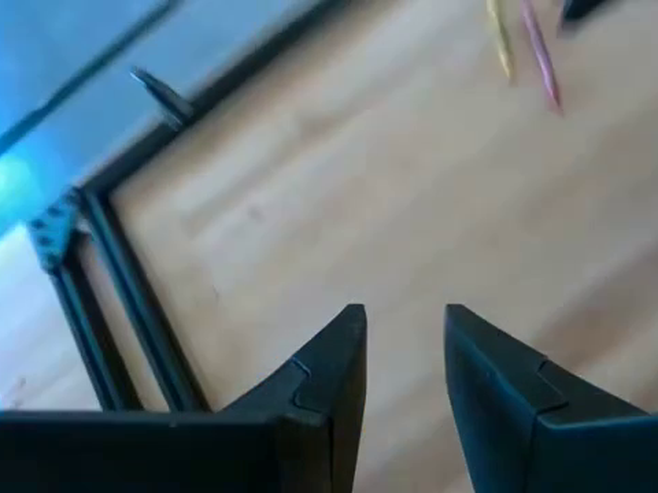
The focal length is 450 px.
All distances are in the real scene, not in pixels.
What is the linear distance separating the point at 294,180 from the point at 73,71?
1.822 meters

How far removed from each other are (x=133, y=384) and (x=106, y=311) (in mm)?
72

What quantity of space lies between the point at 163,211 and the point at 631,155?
0.394 m

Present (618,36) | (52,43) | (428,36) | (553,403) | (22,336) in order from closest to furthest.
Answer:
(553,403), (618,36), (428,36), (22,336), (52,43)

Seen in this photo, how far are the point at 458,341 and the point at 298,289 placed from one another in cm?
28.5

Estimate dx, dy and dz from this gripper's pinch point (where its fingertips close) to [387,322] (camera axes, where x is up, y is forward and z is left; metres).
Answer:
(-0.038, 0.227, -0.025)

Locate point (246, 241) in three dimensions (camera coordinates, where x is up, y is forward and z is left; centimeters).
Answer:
(0.4, 39.1, 7.1)

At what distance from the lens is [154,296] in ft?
1.336

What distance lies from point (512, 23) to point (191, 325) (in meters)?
0.371

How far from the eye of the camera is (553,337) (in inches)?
11.56

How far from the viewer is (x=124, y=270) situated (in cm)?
40.8

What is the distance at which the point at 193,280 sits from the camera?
1.311 feet

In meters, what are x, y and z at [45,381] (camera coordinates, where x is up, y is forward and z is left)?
(-0.119, 0.409, 0.248)

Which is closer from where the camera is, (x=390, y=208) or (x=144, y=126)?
(x=390, y=208)

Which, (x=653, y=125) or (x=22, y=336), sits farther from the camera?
(x=22, y=336)

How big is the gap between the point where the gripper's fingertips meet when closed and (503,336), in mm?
29

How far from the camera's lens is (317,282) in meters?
0.361

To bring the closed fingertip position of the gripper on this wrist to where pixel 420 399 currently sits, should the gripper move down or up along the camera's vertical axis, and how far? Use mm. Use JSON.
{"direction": "down", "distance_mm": 90}

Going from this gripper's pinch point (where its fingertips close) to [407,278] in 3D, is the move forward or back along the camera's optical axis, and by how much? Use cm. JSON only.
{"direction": "forward", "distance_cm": 22.9}

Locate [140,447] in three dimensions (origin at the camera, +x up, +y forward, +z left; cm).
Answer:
(-1.5, 3.5, 1.4)

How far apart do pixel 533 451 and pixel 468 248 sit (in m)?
0.281

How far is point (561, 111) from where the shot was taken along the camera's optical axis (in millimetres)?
327

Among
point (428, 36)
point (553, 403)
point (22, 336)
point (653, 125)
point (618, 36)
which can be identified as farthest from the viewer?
point (22, 336)

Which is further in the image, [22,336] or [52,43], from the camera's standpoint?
[52,43]

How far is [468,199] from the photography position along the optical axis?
1.101ft

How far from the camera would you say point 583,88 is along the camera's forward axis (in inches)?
12.81

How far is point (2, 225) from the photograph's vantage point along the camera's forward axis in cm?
174.1
